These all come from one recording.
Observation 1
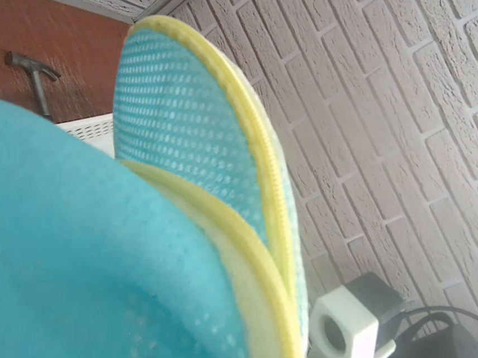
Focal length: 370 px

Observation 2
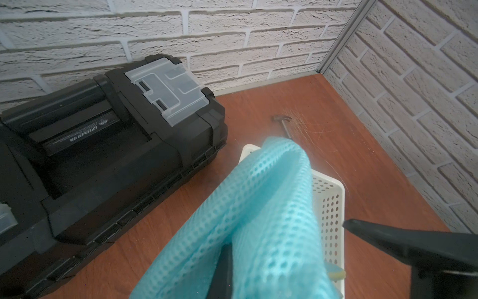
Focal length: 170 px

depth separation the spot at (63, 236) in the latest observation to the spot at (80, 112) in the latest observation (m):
0.04
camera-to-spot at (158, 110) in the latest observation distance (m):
0.27
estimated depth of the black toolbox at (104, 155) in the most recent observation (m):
0.24
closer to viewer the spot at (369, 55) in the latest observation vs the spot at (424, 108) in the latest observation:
spot at (424, 108) in the latest observation
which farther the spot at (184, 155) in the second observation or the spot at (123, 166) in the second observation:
spot at (184, 155) in the second observation
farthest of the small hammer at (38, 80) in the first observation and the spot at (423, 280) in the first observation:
spot at (423, 280) in the first observation
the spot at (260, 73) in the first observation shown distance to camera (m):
0.80
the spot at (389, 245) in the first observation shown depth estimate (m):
0.73
